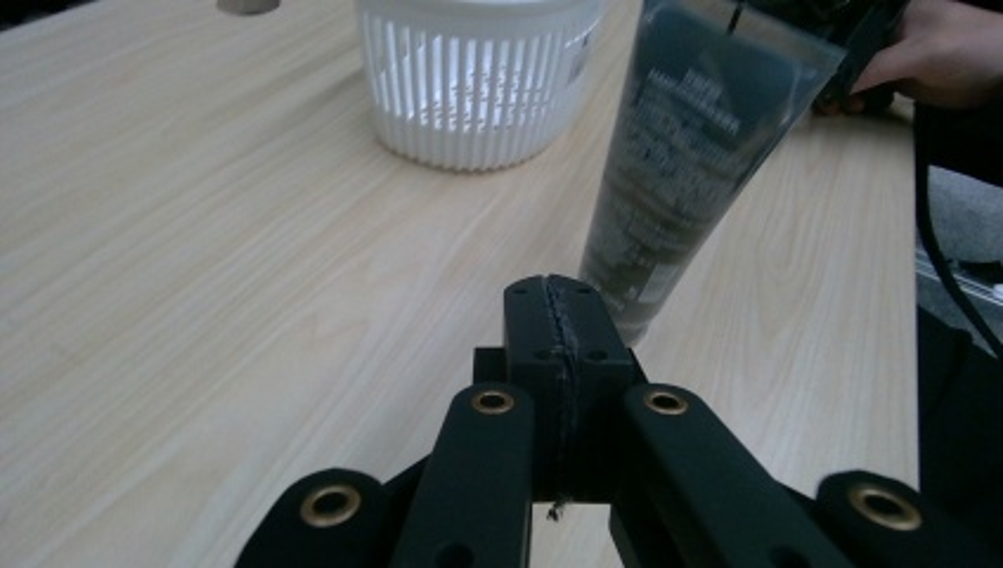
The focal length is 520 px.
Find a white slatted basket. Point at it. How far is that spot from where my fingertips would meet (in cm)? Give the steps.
Where the fingertips would meet: pixel (545, 318), depth ≈ 11.4 cm
White slatted basket: pixel (474, 62), depth ≈ 24.7 cm
Ahead = object depth - fingertip depth = 24.7 - 11.4 = 13.3 cm
Right of the fingertips ≈ -2.3 cm
Down from the fingertips ≈ -11.4 cm
Straight-line distance = sqrt(ahead^2 + right^2 + down^2) = sqrt(13.3^2 + (-2.3)^2 + (-11.4)^2) = 17.7 cm
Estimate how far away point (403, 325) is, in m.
0.234
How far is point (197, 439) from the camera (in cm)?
19.2
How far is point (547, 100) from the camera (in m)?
0.285
